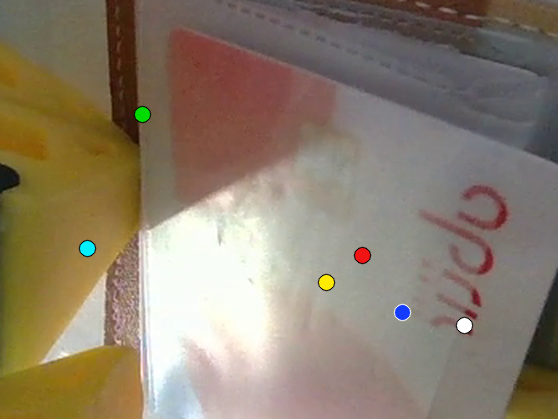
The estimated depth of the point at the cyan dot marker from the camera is nine centimetres.
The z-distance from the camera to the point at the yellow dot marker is nine centimetres.
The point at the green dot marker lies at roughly ten centimetres from the camera.
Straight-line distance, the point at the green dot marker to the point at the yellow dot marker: four centimetres.
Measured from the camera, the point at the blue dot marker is eight centimetres away.
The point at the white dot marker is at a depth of eight centimetres.
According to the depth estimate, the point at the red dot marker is eight centimetres from the camera.
